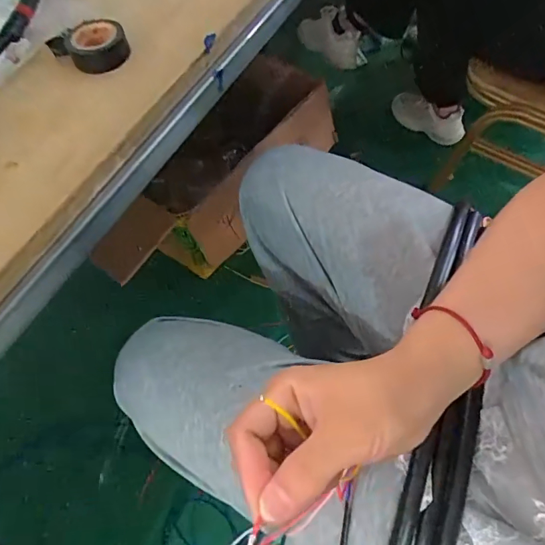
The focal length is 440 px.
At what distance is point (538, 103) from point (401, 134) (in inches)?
17.05

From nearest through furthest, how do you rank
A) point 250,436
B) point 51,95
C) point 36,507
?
point 250,436 → point 51,95 → point 36,507

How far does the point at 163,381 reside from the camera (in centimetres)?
38.4

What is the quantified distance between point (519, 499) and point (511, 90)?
0.800m

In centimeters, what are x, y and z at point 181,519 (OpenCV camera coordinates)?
(-17.2, 47.0, 83.2)

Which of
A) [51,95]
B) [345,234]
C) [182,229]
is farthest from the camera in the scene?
[182,229]

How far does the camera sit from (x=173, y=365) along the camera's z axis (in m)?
0.386

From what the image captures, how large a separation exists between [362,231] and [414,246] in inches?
2.09

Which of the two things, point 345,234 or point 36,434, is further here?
point 36,434

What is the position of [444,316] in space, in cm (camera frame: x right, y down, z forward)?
(10.2, 2.6, 25.9)

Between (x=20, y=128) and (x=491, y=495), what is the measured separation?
1.372 feet

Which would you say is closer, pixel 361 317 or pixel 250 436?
pixel 250 436

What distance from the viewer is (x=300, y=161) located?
19.62 inches

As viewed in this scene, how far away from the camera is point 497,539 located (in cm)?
28.3

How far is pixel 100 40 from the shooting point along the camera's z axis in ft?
1.206

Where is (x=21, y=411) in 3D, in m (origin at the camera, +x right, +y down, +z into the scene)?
(-0.458, 0.254, 0.800)

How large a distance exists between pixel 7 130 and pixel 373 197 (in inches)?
12.89

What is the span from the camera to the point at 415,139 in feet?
4.039

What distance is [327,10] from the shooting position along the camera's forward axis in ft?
3.458

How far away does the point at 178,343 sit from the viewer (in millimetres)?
405

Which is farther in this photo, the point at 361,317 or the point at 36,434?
the point at 36,434

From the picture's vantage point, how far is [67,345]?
89.4 centimetres

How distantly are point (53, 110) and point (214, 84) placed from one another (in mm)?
132
